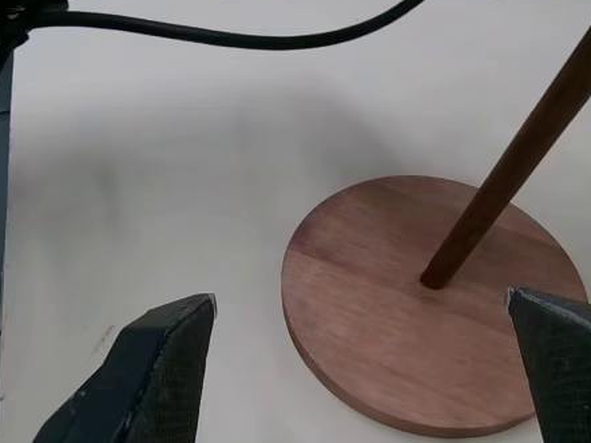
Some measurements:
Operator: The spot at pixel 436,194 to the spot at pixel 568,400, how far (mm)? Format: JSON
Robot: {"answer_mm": 203}
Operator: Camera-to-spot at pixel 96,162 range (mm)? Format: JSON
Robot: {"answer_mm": 299}
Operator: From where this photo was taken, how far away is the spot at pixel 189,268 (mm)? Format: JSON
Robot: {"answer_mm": 251}
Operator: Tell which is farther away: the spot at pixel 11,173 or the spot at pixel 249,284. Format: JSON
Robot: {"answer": "spot at pixel 11,173"}
